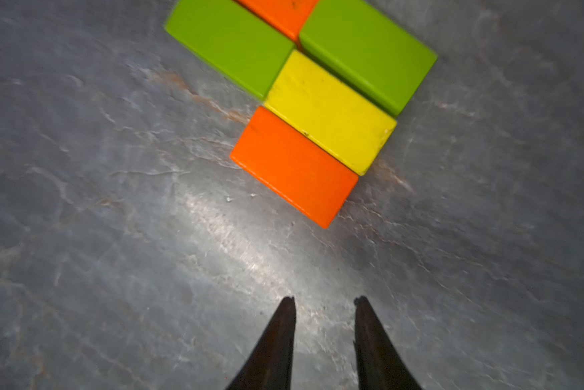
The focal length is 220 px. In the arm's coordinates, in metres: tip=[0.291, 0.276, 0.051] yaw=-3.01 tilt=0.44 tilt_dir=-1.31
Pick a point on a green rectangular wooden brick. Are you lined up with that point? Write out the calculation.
Green rectangular wooden brick: pixel (232, 39)
Spot straight below the gripper: (327, 269)
Error right in the image ≈ -0.045 m
Error up in the image ≈ 0.115 m
Image right, in the arm's axes = (cos(yaw), sin(yaw)) = (cos(-3.01), sin(-3.01)) = (-0.991, -0.131)
Image up, in the arm's axes = (-sin(yaw), cos(yaw)) = (0.131, -0.991)
Move = error right × image right + error up × image up = -0.045 × (-0.991, -0.131) + 0.115 × (0.131, -0.991) = (0.060, -0.108) m
New position = tip + move = (0.291, 0.276) + (0.060, -0.108) = (0.351, 0.168) m
Distance to move = √(0.060² + (-0.108)²) = 0.124 m
Lined up (within 0.02 m)? 0.124 ≥ 0.02, so no
